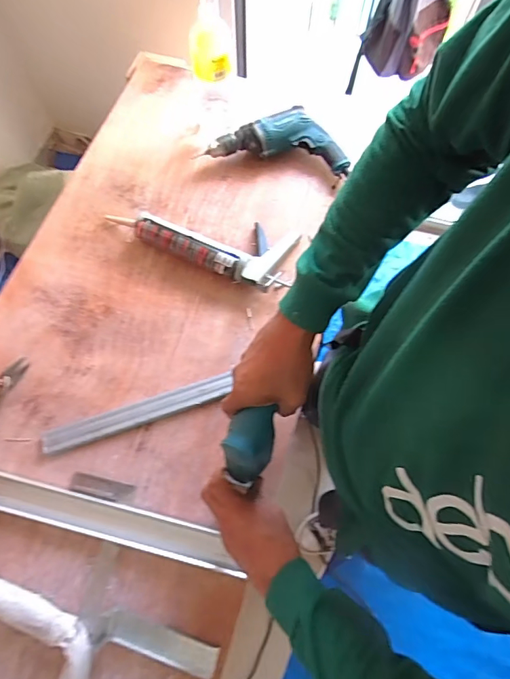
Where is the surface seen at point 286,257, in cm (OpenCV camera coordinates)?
(5.9, -15.9, 82.2)

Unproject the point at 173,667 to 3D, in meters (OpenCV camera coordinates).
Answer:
(-0.113, 0.451, 0.633)

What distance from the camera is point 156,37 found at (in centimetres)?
142.2

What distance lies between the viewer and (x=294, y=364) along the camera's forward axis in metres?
0.466

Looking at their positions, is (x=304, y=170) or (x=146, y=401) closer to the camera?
(x=146, y=401)

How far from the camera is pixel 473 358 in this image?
0.866 feet

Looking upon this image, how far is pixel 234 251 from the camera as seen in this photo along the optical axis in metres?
0.806

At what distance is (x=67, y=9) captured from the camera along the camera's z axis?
129.3 cm

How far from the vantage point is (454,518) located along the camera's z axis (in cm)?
32.5

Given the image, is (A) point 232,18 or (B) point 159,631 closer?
(B) point 159,631

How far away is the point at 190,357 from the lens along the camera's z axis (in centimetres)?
78.2

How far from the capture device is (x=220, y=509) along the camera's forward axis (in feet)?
1.781

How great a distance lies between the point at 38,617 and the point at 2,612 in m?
0.051

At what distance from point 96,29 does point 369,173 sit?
1445mm

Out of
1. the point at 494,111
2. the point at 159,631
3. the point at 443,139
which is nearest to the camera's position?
the point at 494,111

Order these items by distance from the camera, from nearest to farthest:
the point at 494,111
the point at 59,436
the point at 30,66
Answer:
the point at 494,111 → the point at 59,436 → the point at 30,66

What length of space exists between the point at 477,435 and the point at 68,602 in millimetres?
641

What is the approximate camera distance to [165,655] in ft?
2.087

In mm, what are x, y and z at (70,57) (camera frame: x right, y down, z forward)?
(-645, -989, 1463)

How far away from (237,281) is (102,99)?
50.90 inches

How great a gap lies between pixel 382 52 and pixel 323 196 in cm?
92.1

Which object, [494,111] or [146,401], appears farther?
[146,401]

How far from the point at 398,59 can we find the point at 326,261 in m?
1.378
